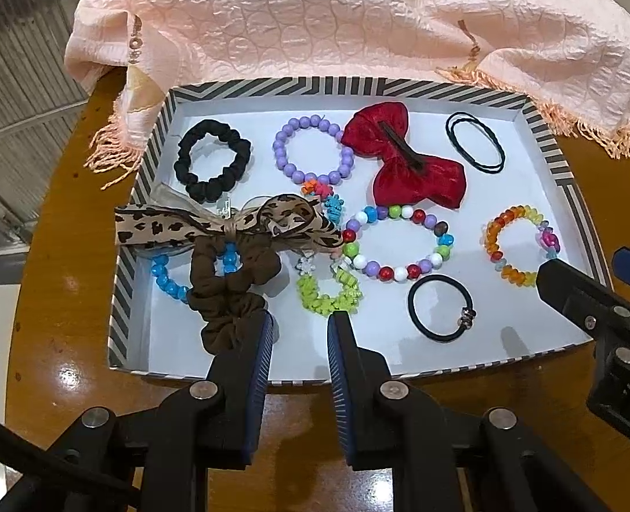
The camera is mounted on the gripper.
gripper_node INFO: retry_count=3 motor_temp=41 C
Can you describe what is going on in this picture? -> A shallow white box with a striped rim sits on a shiny brown wooden surface, holding beaded bracelets, hair bows and hair ties. A pale pink fringed cloth lies behind it. The black jaws of a gripper reach in from the bottom edge.
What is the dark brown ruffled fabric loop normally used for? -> Tying back hair
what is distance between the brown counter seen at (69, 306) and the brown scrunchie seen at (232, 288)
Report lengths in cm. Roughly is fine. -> Around 14 centimeters
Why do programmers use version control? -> It keeps a history of changes so they can track edits, work together and return to earlier versions.
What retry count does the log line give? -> The log line gives a retry count of 3.
